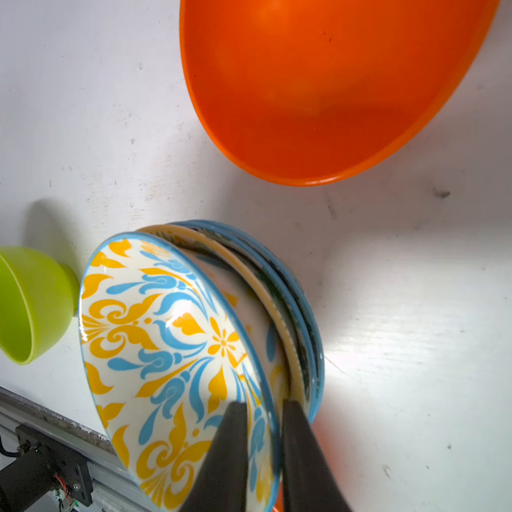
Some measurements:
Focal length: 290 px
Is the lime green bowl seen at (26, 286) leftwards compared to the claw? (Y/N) Y
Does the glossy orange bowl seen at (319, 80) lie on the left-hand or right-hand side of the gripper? That's right.
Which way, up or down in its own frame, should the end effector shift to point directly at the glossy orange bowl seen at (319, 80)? Move the gripper up.
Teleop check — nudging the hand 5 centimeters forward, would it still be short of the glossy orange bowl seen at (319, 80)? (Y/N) Y
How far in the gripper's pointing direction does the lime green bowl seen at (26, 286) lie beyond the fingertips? The lime green bowl seen at (26, 286): 14.7 centimeters.
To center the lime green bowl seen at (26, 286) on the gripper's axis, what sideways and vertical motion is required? Go 20.6 centimeters to the left and 4.8 centimeters down.
